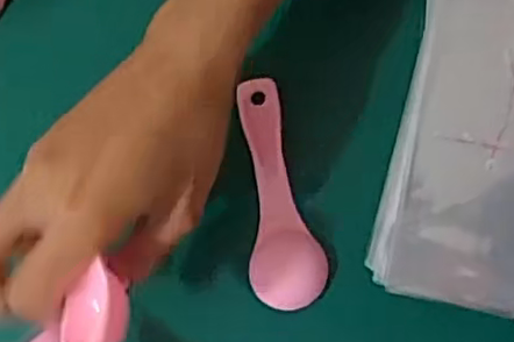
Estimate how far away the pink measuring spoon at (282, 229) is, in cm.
36.1
